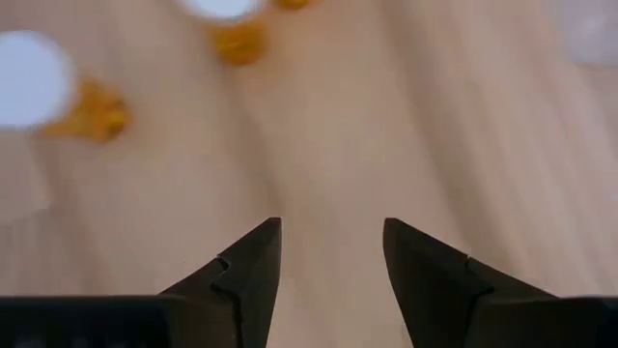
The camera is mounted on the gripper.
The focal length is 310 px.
measured fingertip distance to the white cap at x=37, y=71 = 15.8 cm.
